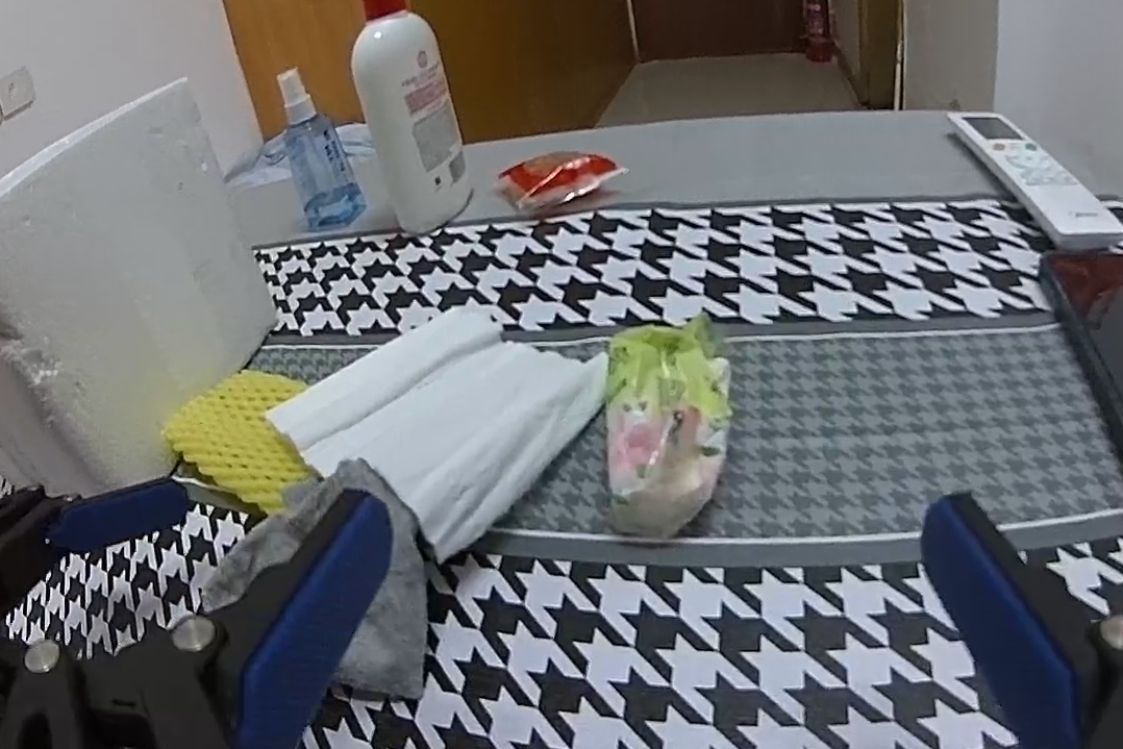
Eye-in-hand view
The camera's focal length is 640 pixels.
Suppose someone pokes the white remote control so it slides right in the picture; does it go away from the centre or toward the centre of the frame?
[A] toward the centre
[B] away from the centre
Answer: [B]
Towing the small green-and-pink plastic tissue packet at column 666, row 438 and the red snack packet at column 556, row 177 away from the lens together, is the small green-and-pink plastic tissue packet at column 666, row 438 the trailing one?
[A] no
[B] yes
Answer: [B]
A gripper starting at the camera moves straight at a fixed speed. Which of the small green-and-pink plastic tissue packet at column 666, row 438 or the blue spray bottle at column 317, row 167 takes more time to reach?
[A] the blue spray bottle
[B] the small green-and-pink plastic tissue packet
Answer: [A]
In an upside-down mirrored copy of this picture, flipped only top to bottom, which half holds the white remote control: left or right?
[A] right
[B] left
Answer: [A]
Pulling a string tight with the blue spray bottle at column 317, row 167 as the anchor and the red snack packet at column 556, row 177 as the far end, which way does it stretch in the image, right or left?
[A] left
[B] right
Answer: [B]
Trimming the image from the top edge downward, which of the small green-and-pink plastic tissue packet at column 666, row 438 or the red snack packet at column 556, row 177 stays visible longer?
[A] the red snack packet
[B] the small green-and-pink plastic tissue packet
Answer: [B]
